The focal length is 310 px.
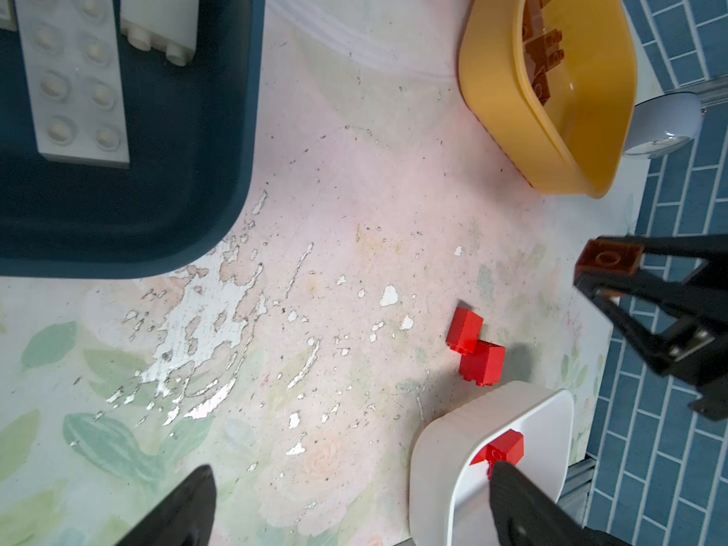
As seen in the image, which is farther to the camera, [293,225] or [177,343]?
[293,225]

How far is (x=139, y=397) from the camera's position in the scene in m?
0.174

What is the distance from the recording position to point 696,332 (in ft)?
0.604

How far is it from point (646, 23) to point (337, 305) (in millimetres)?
680

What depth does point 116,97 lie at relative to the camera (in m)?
0.140

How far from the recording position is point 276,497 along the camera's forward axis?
9.18 inches

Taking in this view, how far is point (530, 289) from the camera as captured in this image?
0.426 m

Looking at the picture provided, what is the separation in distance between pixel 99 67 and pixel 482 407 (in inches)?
15.25

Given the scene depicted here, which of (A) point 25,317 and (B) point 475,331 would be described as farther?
(B) point 475,331

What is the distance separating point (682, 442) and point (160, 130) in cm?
90.0

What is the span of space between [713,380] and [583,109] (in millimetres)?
355

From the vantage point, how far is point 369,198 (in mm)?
257

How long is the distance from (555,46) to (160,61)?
0.371 meters

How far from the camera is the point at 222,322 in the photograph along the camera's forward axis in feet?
0.649

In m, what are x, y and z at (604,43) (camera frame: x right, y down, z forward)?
(0.257, -0.229, 0.358)

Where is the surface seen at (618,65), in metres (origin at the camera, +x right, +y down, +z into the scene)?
(0.282, -0.214, 0.370)

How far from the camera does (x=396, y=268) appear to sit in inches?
11.06

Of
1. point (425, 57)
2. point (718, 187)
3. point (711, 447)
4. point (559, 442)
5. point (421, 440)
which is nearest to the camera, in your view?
point (425, 57)

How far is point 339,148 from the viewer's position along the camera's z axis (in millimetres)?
236

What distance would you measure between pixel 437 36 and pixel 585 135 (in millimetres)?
240

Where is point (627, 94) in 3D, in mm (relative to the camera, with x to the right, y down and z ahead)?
(300, -190, 379)

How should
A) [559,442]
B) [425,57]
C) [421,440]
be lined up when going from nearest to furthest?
[425,57]
[421,440]
[559,442]

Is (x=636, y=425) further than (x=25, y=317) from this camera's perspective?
Yes
